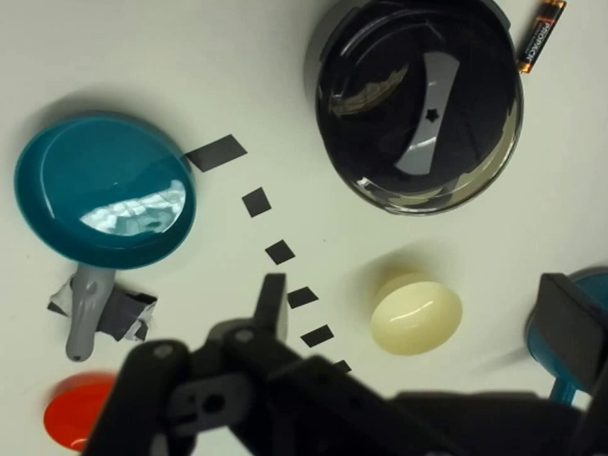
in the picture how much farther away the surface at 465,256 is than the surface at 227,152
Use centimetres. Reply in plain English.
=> My estimate is 7.1 cm.
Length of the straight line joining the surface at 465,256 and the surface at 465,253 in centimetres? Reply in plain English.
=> Best guess: 0.3 cm.
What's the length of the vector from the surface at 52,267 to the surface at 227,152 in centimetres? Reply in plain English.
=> 16.5 cm or so.
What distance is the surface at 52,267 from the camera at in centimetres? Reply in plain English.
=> Looks like 36.5 cm.
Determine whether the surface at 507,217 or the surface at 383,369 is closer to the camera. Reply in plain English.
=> The closer one is the surface at 507,217.
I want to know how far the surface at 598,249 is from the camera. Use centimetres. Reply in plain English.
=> Estimated at 42.1 cm.
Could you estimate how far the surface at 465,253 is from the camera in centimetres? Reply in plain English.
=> 40.6 cm, roughly.
